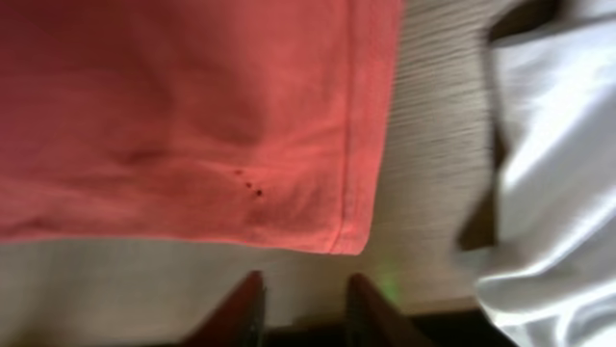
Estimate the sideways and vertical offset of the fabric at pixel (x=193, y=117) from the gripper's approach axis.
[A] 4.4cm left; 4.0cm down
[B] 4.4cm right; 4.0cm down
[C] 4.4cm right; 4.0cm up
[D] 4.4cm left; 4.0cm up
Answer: [D] 4.4cm left; 4.0cm up
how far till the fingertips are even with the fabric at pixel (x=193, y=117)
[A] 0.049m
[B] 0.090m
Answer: [A] 0.049m
